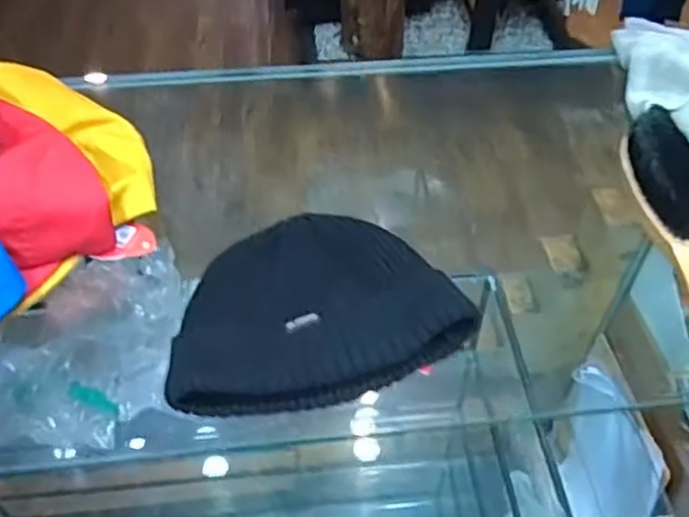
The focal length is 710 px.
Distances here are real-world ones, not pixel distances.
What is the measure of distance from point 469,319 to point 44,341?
476mm

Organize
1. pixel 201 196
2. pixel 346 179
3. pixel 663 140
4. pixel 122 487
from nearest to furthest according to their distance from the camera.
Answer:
pixel 663 140 → pixel 122 487 → pixel 201 196 → pixel 346 179

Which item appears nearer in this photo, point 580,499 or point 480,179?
point 580,499

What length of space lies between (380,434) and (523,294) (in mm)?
547

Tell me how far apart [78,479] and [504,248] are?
1309 millimetres

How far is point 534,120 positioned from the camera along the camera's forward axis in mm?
2692

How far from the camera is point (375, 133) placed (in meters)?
2.71

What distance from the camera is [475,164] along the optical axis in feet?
8.35

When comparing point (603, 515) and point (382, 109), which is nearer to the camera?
point (603, 515)

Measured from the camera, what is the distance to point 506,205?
7.597 feet

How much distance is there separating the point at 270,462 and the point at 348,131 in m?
1.47

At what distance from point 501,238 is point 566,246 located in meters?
1.12

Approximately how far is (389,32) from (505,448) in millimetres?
1866

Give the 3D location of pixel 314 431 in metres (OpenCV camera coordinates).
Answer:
(-0.067, 0.390, 1.599)

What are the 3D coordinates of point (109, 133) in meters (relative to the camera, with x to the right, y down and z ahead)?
(-0.192, -0.102, 0.583)

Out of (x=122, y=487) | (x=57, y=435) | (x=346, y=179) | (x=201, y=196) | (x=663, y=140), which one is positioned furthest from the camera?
(x=346, y=179)

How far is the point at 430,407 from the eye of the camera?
1.49 meters

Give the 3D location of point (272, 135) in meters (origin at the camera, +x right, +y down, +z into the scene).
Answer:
(-0.264, -0.449, 2.599)

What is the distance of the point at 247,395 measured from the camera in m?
0.43

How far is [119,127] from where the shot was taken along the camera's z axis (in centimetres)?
59.3

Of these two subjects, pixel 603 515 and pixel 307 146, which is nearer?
pixel 603 515

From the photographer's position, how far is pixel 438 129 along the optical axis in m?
2.72

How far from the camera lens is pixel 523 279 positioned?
3.719ft
